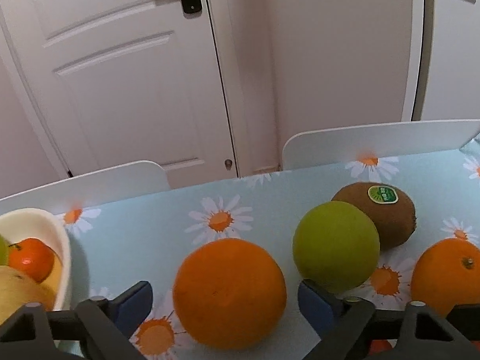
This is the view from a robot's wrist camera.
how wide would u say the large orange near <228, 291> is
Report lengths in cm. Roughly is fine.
6 centimetres or so.
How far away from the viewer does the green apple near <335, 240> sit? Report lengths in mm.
I'd estimate 150 millimetres.
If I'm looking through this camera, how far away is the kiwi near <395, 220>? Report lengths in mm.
I'd estimate 170 millimetres.
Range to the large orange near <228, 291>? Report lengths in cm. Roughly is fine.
The depth is 14 centimetres.
